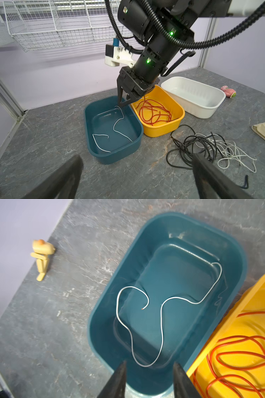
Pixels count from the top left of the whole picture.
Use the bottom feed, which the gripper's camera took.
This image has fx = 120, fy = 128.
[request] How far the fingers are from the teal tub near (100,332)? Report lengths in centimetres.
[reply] 14.9
